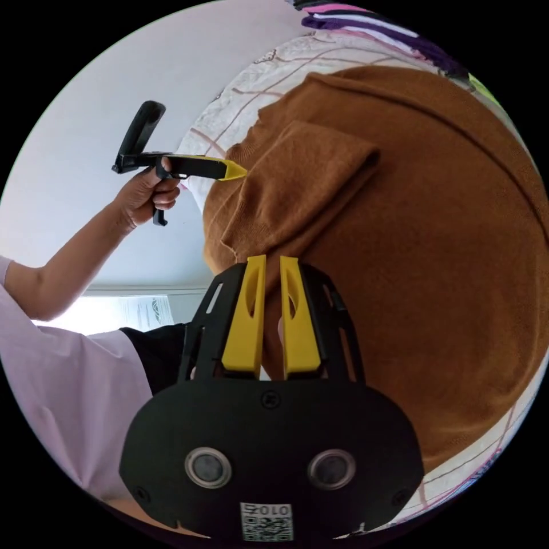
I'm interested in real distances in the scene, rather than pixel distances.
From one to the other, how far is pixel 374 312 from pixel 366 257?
6.2cm

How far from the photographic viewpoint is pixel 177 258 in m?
1.06

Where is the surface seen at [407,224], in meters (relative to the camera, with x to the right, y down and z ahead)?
(0.143, -0.060, 0.133)

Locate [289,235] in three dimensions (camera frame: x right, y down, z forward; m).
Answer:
(0.017, -0.056, 0.199)

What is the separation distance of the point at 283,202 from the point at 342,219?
8.1 cm

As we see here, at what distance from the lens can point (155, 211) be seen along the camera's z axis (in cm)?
21.9

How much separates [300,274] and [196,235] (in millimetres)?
1074

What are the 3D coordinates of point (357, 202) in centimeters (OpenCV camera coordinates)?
(9.7, -9.2, 16.3)

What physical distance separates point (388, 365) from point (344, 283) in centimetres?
10.9

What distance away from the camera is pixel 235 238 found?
0.24 m

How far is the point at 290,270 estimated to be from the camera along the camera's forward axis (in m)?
0.11

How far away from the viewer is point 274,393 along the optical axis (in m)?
0.05

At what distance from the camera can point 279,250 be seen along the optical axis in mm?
208

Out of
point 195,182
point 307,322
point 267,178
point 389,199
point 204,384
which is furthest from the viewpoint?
point 195,182

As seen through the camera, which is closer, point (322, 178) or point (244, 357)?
point (244, 357)

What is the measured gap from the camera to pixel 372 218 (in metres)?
0.15

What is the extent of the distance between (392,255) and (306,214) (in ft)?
0.36

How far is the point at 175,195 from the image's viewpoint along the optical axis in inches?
8.29

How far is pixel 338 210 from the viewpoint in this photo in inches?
6.75

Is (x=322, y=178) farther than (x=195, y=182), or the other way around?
(x=195, y=182)

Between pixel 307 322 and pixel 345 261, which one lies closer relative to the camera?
pixel 307 322

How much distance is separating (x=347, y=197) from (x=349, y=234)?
4.6 centimetres

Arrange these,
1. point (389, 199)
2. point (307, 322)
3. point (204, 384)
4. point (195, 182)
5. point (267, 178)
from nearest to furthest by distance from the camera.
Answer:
point (204, 384) < point (307, 322) < point (389, 199) < point (267, 178) < point (195, 182)
